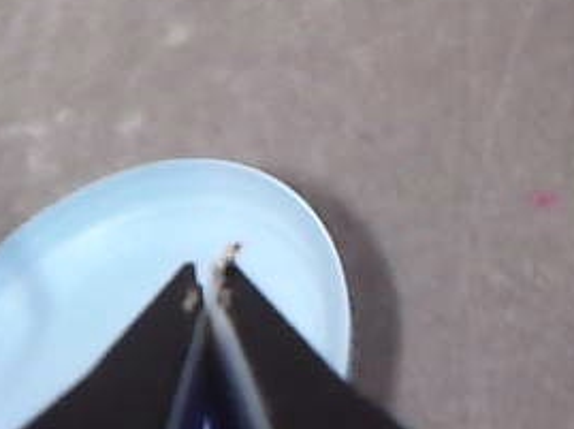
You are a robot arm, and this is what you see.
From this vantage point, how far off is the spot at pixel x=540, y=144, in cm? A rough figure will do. 35 centimetres
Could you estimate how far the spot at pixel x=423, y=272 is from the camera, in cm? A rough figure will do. 34 centimetres
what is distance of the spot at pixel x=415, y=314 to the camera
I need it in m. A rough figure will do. 0.33 metres
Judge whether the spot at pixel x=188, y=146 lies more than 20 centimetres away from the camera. Yes
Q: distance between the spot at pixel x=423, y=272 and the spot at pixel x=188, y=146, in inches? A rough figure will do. 6 inches
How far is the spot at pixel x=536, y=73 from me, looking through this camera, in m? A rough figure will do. 0.37 metres
